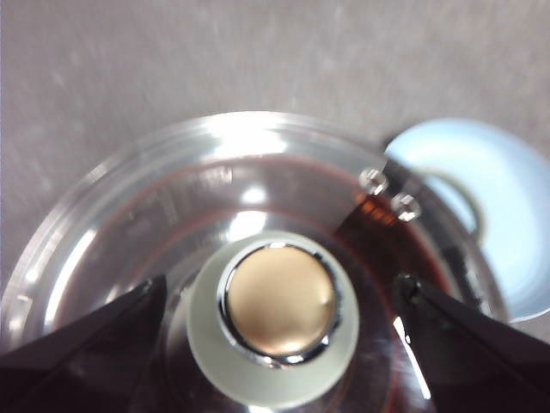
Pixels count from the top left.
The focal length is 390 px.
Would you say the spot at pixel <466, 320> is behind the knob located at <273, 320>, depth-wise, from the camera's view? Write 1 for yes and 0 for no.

0

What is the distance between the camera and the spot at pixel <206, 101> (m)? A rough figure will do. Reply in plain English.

Measured from the camera, the spot at pixel <206, 101> is 0.42m away.

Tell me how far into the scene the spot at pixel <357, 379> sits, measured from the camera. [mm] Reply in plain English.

The camera sees the spot at pixel <357, 379> at a depth of 280mm.

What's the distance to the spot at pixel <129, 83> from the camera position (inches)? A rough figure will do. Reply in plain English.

The range from the camera to the spot at pixel <129, 83> is 16in.

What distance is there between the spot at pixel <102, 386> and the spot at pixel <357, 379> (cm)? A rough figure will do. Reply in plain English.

The segment joining the spot at pixel <102, 386> and the spot at pixel <357, 379> has a length of 23cm.

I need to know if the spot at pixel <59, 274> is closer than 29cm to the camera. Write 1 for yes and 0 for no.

1

